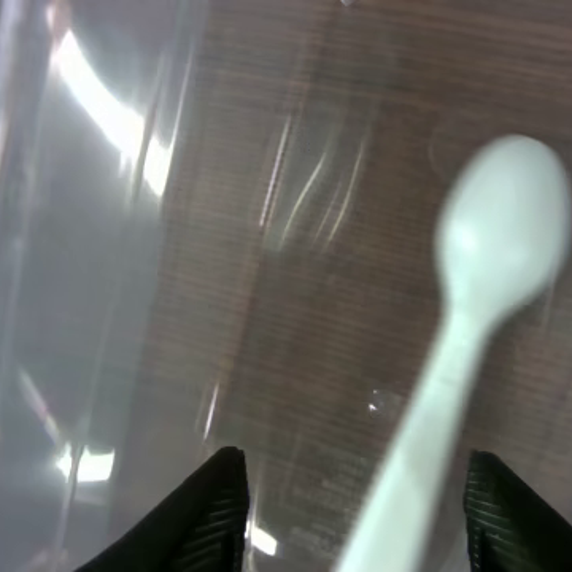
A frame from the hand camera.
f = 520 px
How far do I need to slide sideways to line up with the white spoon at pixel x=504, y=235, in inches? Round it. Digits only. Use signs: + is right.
+2

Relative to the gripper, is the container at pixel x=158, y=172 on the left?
Yes.

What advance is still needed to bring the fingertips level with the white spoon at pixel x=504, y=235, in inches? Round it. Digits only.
3

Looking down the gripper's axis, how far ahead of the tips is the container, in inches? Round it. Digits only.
4

